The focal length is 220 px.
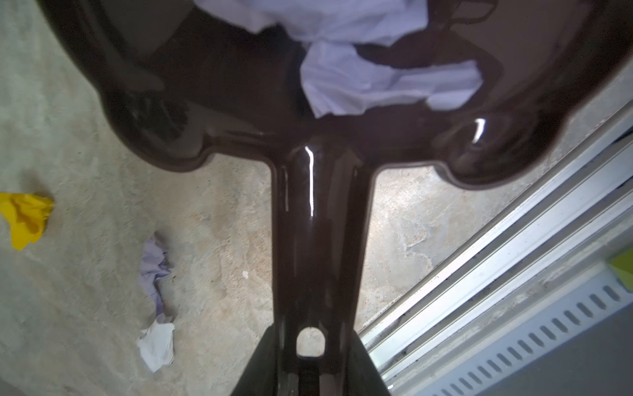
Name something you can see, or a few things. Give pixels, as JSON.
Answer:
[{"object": "crumpled lilac paper scrap", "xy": [376, 86]}]

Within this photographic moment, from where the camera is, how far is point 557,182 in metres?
0.17

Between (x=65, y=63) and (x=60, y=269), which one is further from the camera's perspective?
(x=60, y=269)

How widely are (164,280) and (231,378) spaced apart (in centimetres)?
14.3

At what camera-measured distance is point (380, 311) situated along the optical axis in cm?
22.5

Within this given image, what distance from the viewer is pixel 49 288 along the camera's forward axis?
0.893 ft

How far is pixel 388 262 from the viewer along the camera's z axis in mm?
208

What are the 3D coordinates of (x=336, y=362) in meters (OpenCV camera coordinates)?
(0.011, 0.051, 0.080)

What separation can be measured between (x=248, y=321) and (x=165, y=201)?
0.15 meters

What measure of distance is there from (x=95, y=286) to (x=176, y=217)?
0.485 feet

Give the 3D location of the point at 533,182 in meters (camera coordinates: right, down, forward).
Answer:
(0.180, -0.022, 0.174)

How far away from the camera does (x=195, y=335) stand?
26.4 centimetres

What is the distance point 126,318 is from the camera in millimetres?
271

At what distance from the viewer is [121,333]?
27.9cm

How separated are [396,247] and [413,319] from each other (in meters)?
0.08

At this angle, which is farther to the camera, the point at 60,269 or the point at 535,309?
the point at 60,269

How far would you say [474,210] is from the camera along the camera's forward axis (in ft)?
0.61

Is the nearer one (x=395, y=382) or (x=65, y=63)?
(x=65, y=63)
